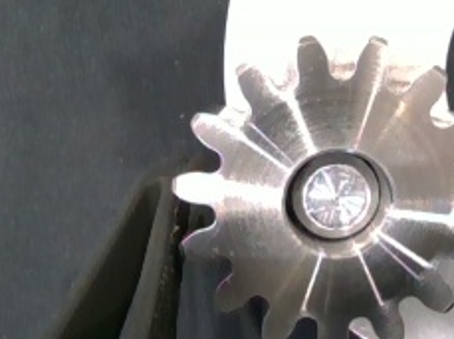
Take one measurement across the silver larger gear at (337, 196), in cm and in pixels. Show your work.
Real size ≈ 4.4 cm
Endpoints: (308, 37), (360, 316)
Size in pixels = √((360 - 308)² + (316 - 37)²) = 284 px
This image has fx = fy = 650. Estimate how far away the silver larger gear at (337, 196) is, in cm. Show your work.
Distance = focal length · real size / size in pixels = 650 · 4.4 / 284 = 10.1 cm
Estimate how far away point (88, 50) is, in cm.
13.1
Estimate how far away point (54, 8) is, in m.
0.129
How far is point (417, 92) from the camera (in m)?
0.097
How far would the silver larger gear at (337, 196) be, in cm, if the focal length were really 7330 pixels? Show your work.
Distance = focal length · real size / size in pixels = 7330 · 4.4 / 284 = 113.6 cm
